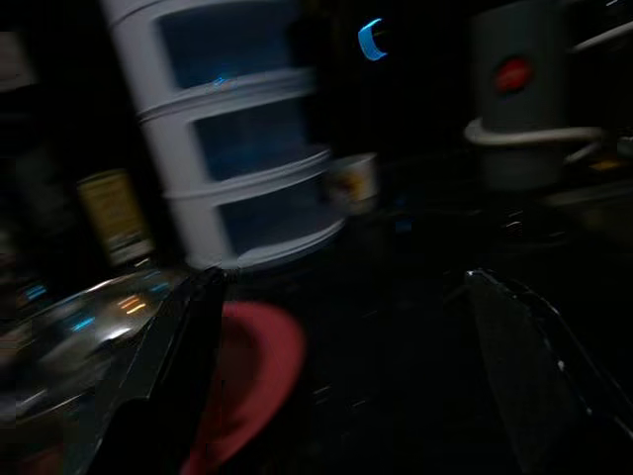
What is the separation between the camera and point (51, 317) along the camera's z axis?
0.303 m

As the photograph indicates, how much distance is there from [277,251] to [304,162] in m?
0.116

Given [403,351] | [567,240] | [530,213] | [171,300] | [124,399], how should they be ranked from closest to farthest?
[124,399], [171,300], [403,351], [567,240], [530,213]

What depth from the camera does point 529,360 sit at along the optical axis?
7.7 cm

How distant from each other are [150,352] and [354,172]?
552 mm

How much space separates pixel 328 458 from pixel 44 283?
1.621ft

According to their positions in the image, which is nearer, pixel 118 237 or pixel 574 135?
pixel 574 135

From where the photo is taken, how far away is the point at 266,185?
48.4 centimetres

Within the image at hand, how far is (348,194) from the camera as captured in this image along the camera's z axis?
0.618 m

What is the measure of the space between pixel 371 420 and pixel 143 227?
545 mm

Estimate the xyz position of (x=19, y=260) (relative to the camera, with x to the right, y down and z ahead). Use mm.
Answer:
(-393, 42, 526)

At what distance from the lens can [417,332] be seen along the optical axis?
304 mm

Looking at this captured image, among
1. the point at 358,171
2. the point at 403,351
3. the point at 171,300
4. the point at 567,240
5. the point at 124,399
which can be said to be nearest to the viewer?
the point at 124,399

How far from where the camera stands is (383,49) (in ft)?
2.126

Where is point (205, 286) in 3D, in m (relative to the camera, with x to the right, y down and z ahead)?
(-0.025, 0.013, 0.089)

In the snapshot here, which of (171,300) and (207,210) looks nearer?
(171,300)

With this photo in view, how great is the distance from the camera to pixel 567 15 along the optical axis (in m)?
0.490

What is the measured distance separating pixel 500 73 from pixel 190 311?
55.5 centimetres

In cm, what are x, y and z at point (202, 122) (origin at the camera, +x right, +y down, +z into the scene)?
(-13.7, -12.6, 47.5)

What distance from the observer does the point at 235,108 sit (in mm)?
460

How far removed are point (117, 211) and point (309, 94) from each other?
36.1cm

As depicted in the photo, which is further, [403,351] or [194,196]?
[194,196]

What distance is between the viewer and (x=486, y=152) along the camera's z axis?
58.4 centimetres
